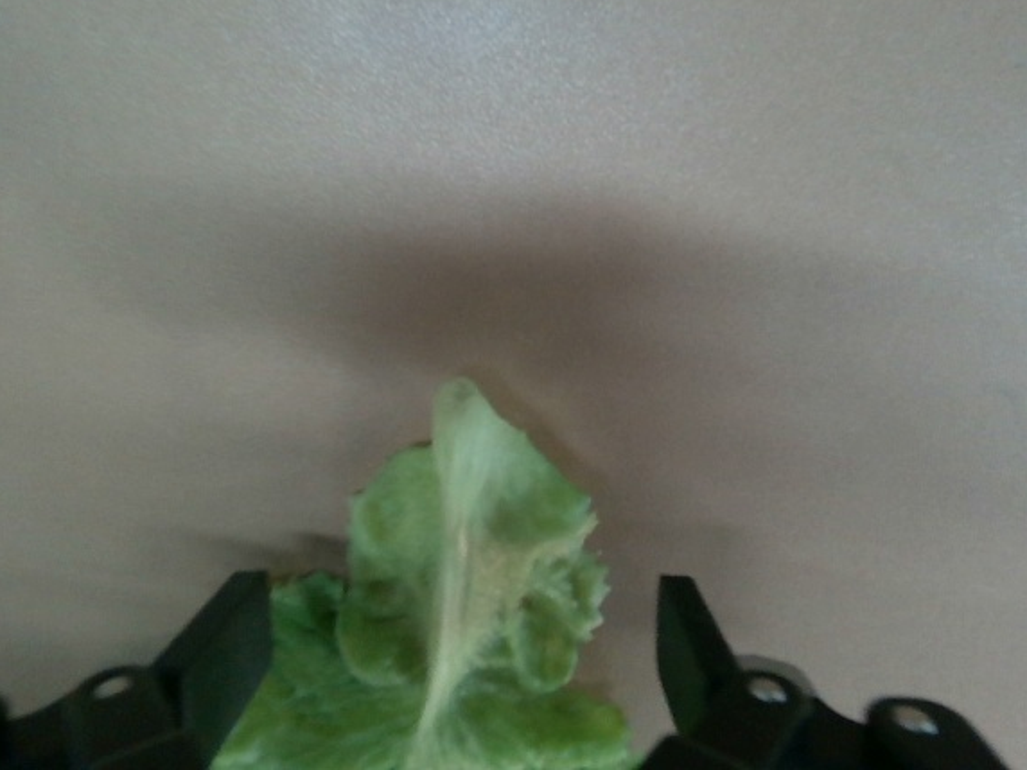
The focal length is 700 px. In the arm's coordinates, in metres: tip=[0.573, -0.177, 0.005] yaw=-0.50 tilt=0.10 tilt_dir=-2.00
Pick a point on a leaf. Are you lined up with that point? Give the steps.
Leaf: pixel (469, 629)
Going straight down, the gripper lands at: (470, 595)
Gap right in the image ≈ 0.000 m
Gap up in the image ≈ 0.000 m
Image right, in the arm's axes = (cos(yaw), sin(yaw)) = (cos(-0.50), sin(-0.50)) = (0.878, -0.479)
Image up, in the arm's axes = (-sin(yaw), cos(yaw)) = (0.479, 0.878)
Move = gap right × image right + gap up × image up = 0.000 × (0.878, -0.479) + 0.000 × (0.479, 0.878) = (0.000, 0.000) m
Goal = tip + move = (0.573, -0.177) + (0.000, 0.000) = (0.573, -0.177) m
Distance to move = √(0.000² + 0.000²) = 0.000 m
Lined up (within 0.02 m)? 0.000 < 0.02, so yes
